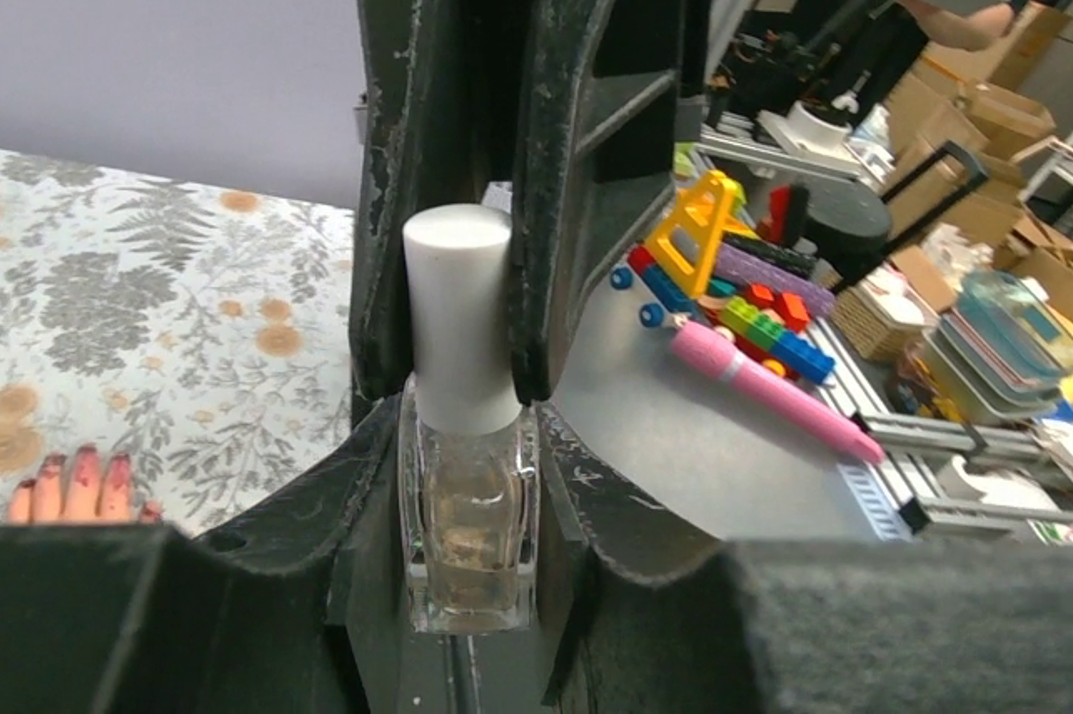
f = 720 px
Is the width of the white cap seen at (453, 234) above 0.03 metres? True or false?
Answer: false
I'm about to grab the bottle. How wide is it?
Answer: 0.021 metres
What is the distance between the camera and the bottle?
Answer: 0.104 metres
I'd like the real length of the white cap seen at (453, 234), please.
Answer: 0.032 metres
